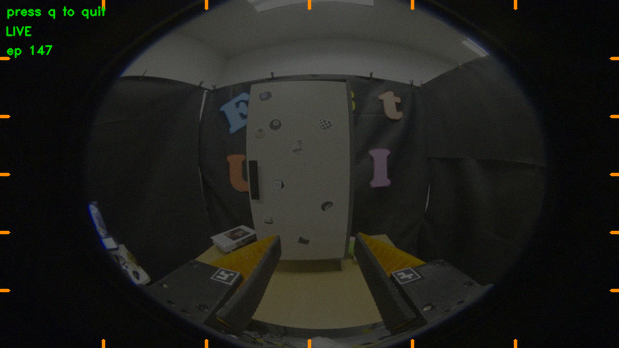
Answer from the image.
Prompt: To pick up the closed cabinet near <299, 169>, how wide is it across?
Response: 38.8cm

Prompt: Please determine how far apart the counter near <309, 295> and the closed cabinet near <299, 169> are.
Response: 58.2cm

